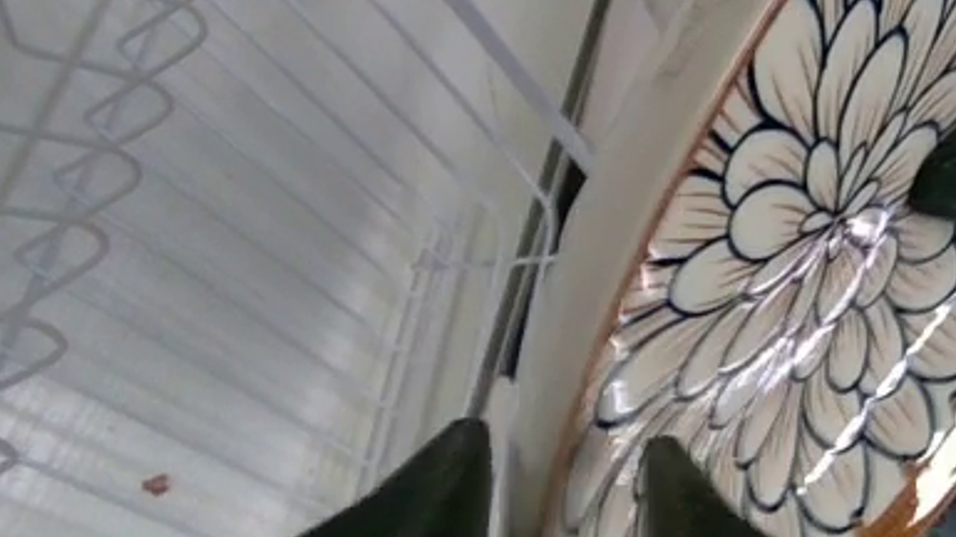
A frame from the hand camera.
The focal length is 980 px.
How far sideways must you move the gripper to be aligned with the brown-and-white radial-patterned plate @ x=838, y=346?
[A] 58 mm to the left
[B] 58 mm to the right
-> [B] 58 mm to the right
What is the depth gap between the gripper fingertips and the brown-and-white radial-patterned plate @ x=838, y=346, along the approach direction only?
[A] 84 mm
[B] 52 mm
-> [B] 52 mm
